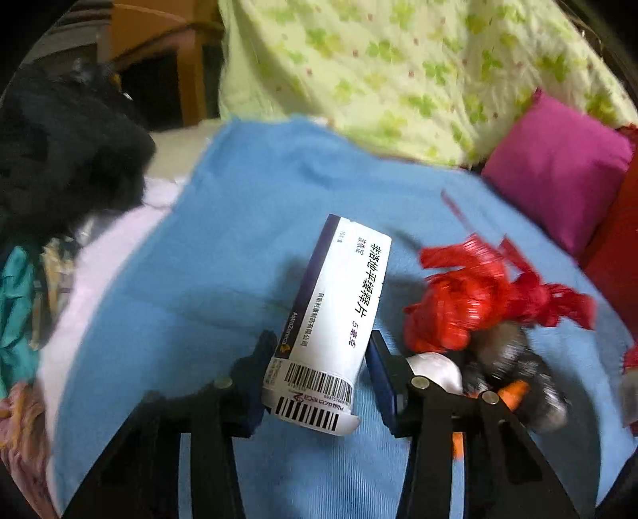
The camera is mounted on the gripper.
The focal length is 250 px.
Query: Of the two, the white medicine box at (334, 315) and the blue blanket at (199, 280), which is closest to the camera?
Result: the white medicine box
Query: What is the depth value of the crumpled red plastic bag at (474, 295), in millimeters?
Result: 143 mm
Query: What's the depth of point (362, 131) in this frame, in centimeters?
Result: 59.5 cm
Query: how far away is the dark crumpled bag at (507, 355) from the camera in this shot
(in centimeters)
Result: 12.8 cm
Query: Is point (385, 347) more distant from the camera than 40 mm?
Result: yep
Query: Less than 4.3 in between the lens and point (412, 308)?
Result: nope
